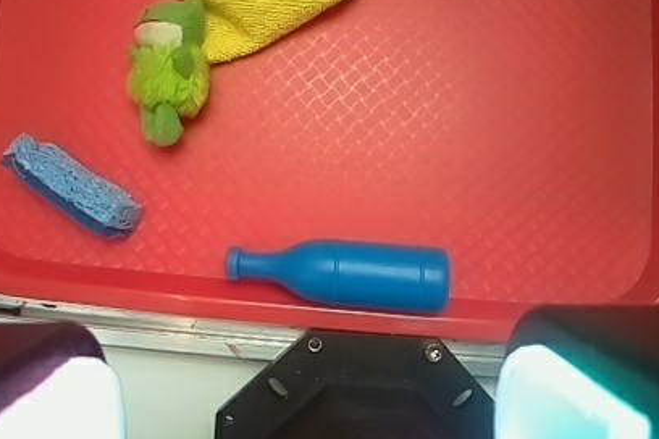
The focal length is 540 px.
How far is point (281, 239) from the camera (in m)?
0.291
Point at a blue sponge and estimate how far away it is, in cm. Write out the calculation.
Pixel: (71, 184)
Edges: (10, 147), (133, 228)
Apparent span = sqrt((133 - 10)**2 + (228 - 147)**2) = 147 px
Actual span ~ 7.9 cm
Distance from the camera = focal length * actual span / apparent span = 540 * 7.9 / 147 = 29.0 cm
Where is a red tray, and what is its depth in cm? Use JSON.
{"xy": [556, 158], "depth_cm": 29.2}
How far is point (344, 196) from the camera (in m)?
0.293
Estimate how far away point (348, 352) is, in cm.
26.4
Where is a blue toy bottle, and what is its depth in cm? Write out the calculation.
Pixel: (346, 273)
Edges: (226, 264), (450, 283)
Apparent span = sqrt((450 - 226)**2 + (283 - 264)**2) = 225 px
Actual span ~ 11.3 cm
Distance from the camera = focal length * actual span / apparent span = 540 * 11.3 / 225 = 27.1 cm
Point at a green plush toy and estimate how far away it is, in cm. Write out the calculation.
Pixel: (168, 70)
Edges: (168, 0), (168, 146)
Apparent span = 146 - 0 = 146 px
Actual span ~ 7.7 cm
Distance from the camera = focal length * actual span / apparent span = 540 * 7.7 / 146 = 28.5 cm
